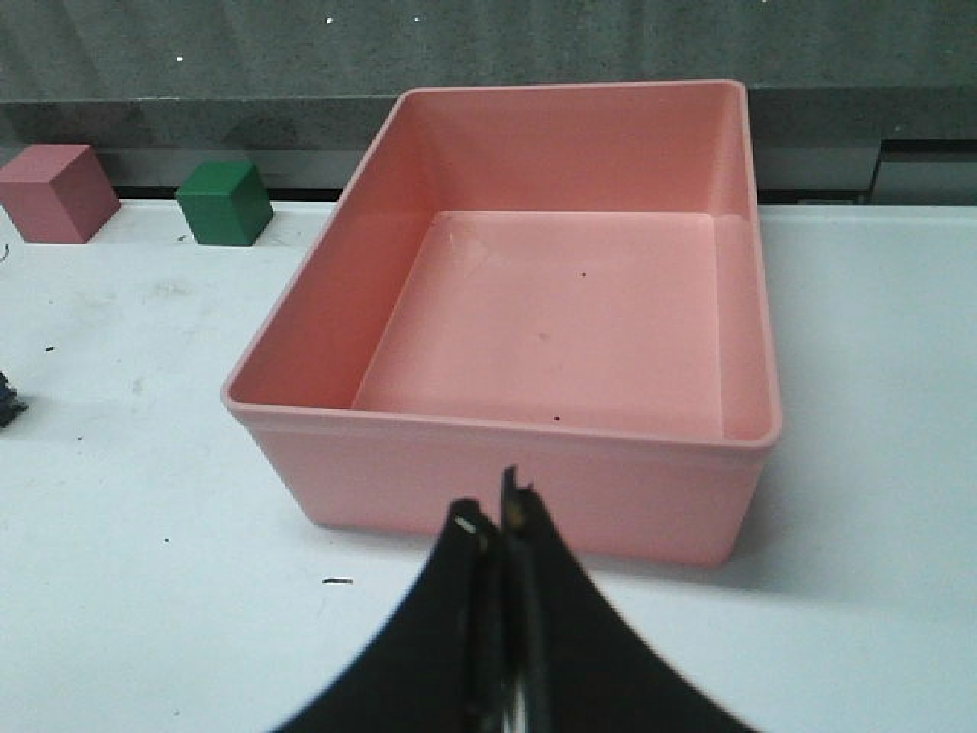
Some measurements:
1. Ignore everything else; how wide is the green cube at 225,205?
About 6.9 centimeters
